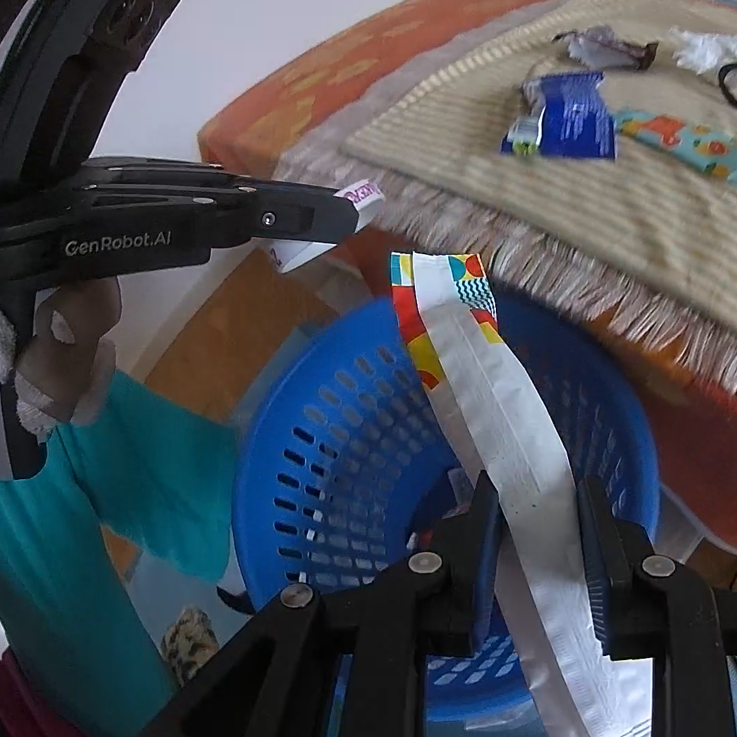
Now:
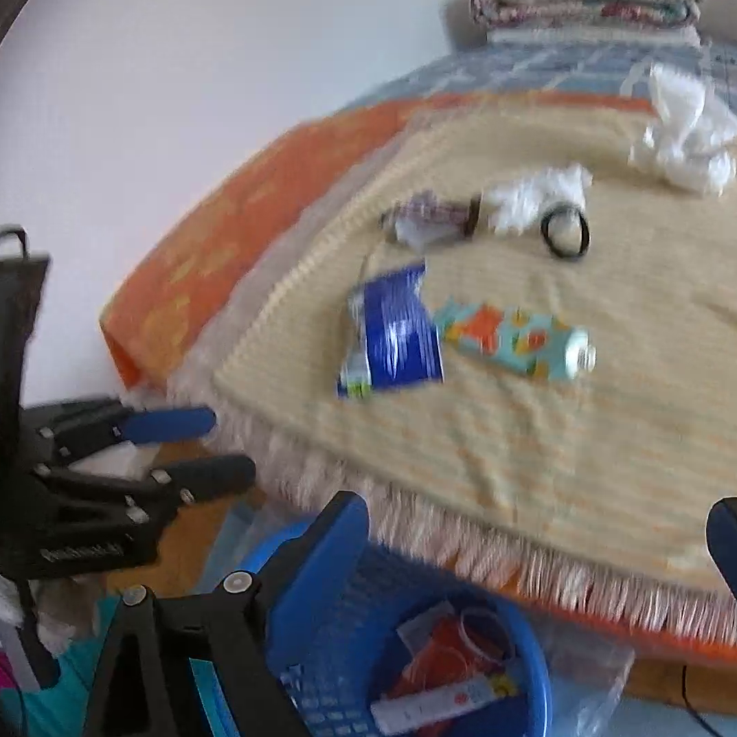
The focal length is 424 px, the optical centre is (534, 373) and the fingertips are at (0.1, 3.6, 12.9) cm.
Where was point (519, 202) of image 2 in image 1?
[702, 47]
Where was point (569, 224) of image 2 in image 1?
out of view
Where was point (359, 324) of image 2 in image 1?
[536, 98]
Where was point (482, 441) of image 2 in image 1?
[655, 213]
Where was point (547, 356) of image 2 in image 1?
[727, 162]
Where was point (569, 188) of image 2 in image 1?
out of view
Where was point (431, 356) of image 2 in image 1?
[606, 139]
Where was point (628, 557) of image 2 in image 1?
out of view
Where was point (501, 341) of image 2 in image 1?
[683, 140]
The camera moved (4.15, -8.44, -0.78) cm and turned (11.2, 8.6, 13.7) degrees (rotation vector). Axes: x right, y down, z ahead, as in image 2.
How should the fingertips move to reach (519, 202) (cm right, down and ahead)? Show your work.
In image 1: (702, 47)
Lens distortion: too large to triangulate
Estimated depth ~ 28.5 cm
Right of the camera ~ -1.1 cm
Down from the camera ~ -12.2 cm
Offset = (right, down, depth) - fingertips = (-1.1, -12.2, 28.5) - (0.1, 3.6, 12.9) = (-1.2, -15.8, 15.6) cm
If I closed now, would that point be between the fingertips? no
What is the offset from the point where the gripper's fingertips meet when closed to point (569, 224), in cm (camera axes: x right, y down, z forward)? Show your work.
In image 1: out of view, so can't triangulate
Estimated depth ~ 30.5 cm
Right of the camera ~ 2.6 cm
Down from the camera ~ -11.3 cm
Offset = (right, down, depth) - fingertips = (2.6, -11.3, 30.5) - (0.1, 3.6, 12.9) = (2.5, -14.9, 17.6) cm
If I closed now, would that point be between the fingertips? no
